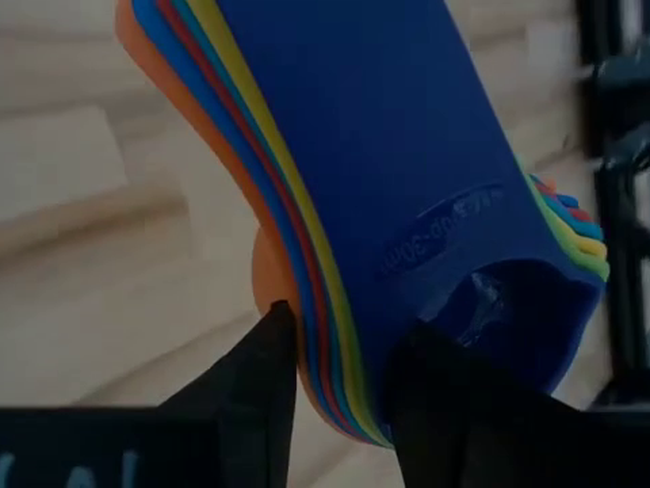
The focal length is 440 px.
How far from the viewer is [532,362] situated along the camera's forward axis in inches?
4.26

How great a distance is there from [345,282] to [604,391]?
686 millimetres

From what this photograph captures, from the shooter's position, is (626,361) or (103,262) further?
(626,361)

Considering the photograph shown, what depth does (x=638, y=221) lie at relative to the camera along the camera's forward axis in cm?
56.8

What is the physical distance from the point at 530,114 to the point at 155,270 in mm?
416

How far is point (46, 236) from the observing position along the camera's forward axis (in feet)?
0.650

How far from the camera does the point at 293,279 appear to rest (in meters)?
0.091

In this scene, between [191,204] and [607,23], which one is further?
[607,23]

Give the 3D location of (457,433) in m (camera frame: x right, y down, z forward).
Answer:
(0.018, 0.027, 0.062)

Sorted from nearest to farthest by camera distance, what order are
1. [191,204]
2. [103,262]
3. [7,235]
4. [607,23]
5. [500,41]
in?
[7,235]
[103,262]
[191,204]
[500,41]
[607,23]

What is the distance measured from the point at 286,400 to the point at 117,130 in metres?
0.191

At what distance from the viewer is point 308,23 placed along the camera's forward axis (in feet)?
0.250

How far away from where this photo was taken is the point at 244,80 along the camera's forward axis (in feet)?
0.254

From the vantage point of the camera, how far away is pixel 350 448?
0.325 m

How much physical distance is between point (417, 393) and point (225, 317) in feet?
0.650

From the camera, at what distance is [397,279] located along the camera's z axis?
85 millimetres

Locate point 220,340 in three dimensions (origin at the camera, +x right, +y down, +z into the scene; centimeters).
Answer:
(-6.3, 5.7, 25.6)

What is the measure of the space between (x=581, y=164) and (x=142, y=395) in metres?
0.549

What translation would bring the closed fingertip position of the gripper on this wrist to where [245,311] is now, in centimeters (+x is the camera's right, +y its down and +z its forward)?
(-5.3, 2.1, 15.6)

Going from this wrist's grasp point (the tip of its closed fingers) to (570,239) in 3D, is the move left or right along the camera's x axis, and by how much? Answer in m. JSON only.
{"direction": "right", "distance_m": 0.051}

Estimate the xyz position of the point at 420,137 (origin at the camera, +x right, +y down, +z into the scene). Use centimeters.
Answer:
(1.7, -2.0, 8.2)

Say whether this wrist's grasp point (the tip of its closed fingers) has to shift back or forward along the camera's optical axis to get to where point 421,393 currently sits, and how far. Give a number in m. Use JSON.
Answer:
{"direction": "back", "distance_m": 0.036}

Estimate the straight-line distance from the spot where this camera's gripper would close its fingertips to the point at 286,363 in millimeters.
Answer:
37

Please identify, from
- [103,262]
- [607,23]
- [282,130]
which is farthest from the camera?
[607,23]

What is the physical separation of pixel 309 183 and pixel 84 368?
0.189 meters

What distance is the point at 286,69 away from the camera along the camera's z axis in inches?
3.02

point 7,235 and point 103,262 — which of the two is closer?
point 7,235
